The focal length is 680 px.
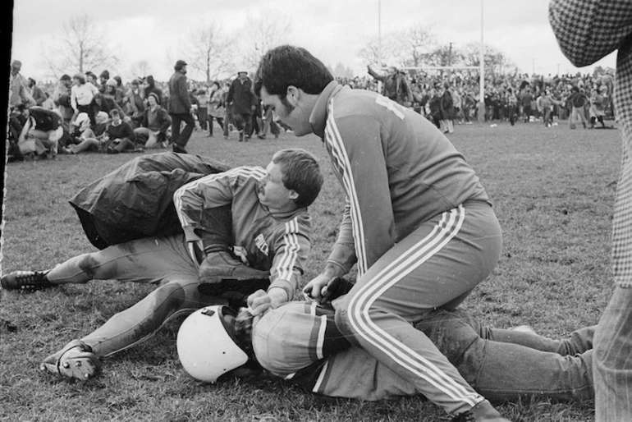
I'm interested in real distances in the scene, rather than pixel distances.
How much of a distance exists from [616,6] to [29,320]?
3.57 metres

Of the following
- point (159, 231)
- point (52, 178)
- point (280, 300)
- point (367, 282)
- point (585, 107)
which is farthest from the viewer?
point (585, 107)

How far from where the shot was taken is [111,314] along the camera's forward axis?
414cm

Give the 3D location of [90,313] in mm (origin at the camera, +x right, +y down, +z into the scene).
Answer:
(-1372, 622, 4160)

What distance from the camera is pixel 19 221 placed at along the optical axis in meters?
7.20

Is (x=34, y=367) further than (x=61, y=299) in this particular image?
No

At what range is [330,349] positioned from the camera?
2.92 meters

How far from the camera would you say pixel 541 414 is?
9.04ft

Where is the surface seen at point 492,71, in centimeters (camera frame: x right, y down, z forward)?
(1100, -865, 4247)

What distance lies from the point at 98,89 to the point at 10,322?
15.0 meters

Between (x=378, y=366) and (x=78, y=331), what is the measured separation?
73.8 inches

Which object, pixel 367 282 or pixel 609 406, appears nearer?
pixel 609 406

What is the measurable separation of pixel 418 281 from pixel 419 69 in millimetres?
37624

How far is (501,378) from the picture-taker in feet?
9.37

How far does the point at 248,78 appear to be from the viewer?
18.0 meters

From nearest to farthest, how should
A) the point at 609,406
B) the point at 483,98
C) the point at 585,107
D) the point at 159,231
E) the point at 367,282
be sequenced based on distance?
1. the point at 609,406
2. the point at 367,282
3. the point at 159,231
4. the point at 585,107
5. the point at 483,98

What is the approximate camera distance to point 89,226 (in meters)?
4.12

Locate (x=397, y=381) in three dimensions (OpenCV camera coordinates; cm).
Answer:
(35, 72, 289)

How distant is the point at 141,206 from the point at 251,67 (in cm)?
2385

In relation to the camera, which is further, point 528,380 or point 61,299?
point 61,299

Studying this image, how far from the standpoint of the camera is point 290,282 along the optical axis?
133 inches

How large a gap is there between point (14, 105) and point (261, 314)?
35.3 ft

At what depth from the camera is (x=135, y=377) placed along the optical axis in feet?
10.6
